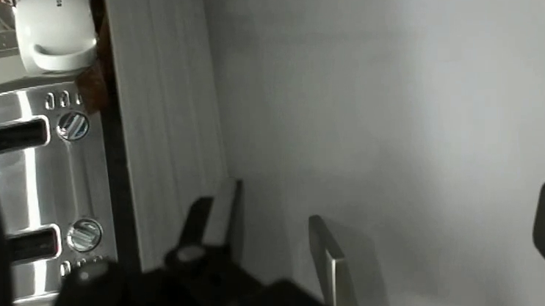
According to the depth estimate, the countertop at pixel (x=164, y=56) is 9 inches from the camera.
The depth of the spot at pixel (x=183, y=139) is 8 inches.
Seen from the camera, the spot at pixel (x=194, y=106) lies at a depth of 9 inches.
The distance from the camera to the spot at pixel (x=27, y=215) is 22 inches.
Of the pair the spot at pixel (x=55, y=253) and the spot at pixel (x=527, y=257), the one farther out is the spot at pixel (x=55, y=253).
